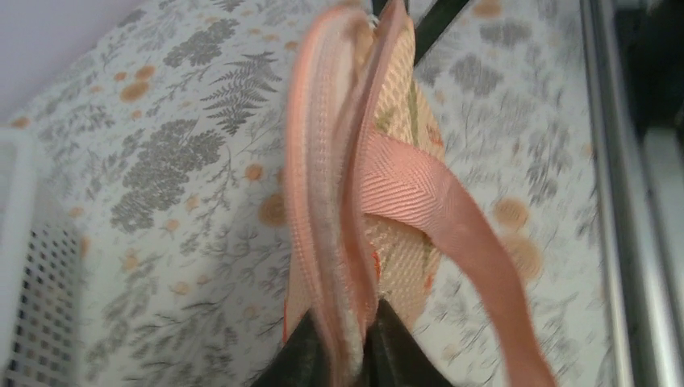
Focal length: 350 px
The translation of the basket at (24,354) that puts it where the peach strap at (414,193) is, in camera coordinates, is 8.6 inches right, 3.8 inches up and 3.5 inches back.
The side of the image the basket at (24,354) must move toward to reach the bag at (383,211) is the right.
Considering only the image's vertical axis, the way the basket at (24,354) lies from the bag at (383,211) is down.
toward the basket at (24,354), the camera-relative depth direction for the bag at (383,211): farther
